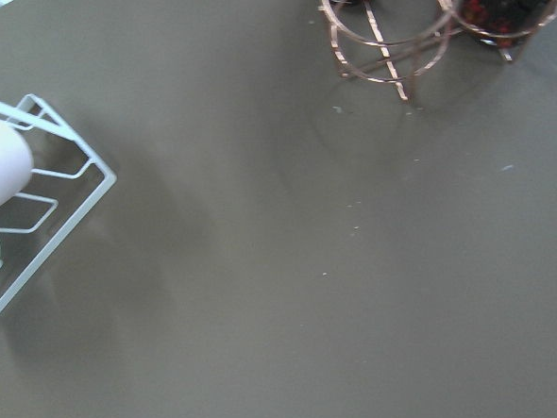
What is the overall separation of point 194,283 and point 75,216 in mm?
140

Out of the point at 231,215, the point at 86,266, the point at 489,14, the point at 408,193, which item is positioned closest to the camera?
the point at 489,14

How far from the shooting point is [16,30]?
1.570 ft

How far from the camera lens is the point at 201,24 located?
0.431 metres

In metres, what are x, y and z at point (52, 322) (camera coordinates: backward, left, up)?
(-0.433, 0.222, -0.111)

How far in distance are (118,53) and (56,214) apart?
0.174 m

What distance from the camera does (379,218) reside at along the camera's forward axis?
37.5cm

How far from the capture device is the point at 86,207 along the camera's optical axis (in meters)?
0.434

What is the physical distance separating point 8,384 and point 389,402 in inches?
14.54

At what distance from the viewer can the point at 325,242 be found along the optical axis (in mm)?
383

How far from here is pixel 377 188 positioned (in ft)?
1.241

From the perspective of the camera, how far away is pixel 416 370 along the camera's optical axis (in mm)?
356

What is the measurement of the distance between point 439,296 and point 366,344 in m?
0.072

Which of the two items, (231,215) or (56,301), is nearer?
(231,215)

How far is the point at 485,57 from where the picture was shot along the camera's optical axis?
1.213ft

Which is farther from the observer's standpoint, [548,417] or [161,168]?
[161,168]

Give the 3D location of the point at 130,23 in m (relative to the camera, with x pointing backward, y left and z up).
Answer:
(-0.448, 0.149, 0.188)

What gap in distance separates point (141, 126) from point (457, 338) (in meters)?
0.345

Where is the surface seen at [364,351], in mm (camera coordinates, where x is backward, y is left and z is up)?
(-366, -72, -120)

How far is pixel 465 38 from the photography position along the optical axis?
37.5cm

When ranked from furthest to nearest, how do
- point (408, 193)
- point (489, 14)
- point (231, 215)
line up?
point (231, 215), point (408, 193), point (489, 14)

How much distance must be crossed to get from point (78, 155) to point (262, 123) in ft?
0.625

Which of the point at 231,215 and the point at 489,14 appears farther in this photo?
the point at 231,215
